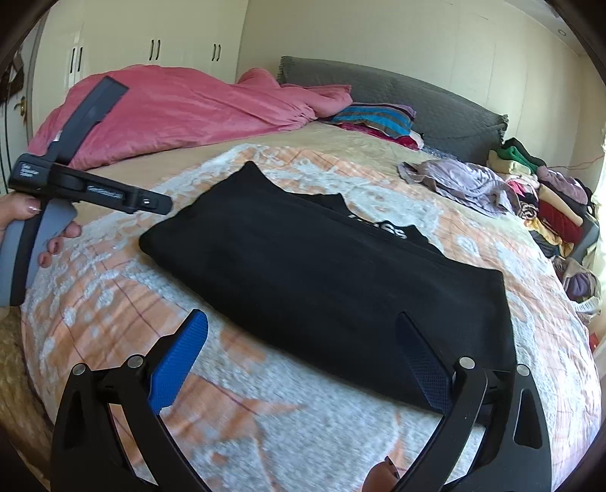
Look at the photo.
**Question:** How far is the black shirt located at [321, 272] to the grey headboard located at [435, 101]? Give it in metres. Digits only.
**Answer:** 2.017

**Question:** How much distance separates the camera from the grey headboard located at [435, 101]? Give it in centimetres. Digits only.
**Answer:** 138.6

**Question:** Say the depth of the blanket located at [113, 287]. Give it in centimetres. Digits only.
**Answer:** 16.9

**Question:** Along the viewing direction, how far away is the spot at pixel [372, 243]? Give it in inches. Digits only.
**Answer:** 10.6

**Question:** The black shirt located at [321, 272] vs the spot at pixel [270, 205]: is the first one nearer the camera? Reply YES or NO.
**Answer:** YES

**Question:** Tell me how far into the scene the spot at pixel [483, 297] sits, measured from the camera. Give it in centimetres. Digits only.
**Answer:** 21.3

